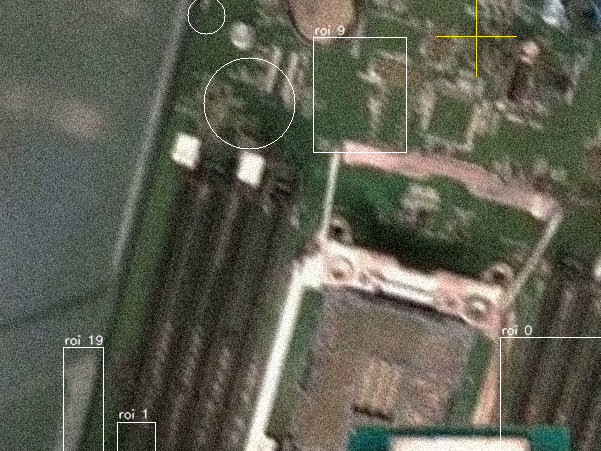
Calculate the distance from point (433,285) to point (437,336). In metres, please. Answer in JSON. {"value_m": 0.018}
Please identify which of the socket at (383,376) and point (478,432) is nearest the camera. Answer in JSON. {"value": "point (478,432)"}
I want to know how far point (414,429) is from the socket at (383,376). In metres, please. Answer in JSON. {"value_m": 0.102}
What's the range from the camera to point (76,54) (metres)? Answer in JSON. {"value_m": 0.192}
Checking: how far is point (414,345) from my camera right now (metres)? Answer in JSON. {"value_m": 0.246}
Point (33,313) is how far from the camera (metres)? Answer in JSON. {"value_m": 0.209}
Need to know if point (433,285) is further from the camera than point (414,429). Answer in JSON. {"value": true}
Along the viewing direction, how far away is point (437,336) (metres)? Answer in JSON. {"value_m": 0.245}
